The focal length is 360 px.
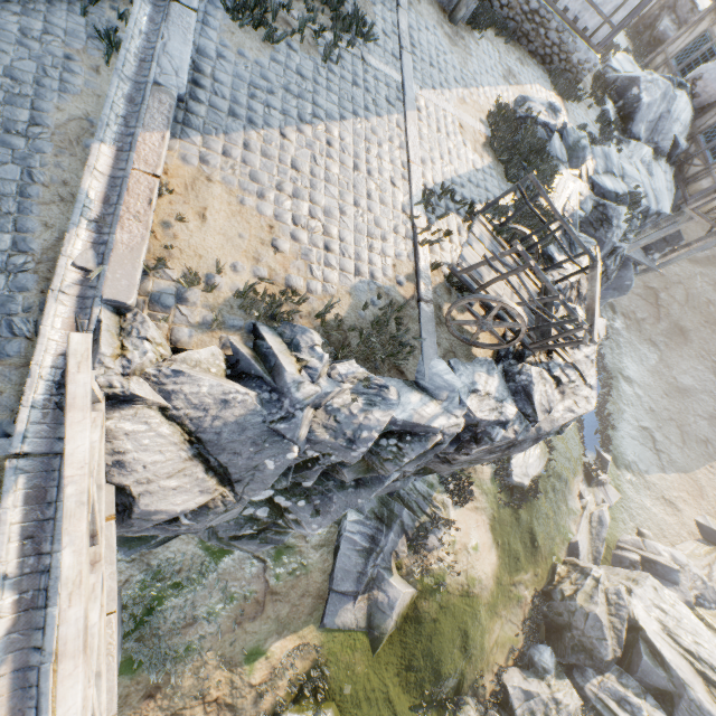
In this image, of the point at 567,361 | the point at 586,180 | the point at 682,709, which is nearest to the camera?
the point at 567,361

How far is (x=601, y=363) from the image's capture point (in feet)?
87.1

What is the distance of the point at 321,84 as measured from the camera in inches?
243

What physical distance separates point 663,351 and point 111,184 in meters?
38.3

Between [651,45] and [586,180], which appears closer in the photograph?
[586,180]

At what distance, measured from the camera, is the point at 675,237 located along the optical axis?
19078mm

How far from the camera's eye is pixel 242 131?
16.6ft

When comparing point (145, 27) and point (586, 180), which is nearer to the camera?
point (145, 27)

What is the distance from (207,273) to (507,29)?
1255cm

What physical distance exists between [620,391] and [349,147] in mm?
29152

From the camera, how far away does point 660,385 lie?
1117 inches

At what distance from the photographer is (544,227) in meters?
5.53

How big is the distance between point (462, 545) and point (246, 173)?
1402 centimetres

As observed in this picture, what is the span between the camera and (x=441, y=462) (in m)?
7.06

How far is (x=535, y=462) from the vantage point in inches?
682

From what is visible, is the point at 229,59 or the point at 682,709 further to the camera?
the point at 682,709

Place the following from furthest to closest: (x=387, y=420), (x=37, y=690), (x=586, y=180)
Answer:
(x=586, y=180), (x=387, y=420), (x=37, y=690)

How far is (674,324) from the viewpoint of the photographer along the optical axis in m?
30.7

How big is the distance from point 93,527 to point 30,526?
0.61 meters

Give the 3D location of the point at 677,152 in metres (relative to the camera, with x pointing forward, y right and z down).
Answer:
(14.62, 13.05, -8.39)

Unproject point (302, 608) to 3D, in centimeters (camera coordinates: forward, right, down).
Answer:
(980, -152, 684)

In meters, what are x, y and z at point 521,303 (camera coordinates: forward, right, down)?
(4.97, 2.27, -0.75)

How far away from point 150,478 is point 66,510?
1.28 meters
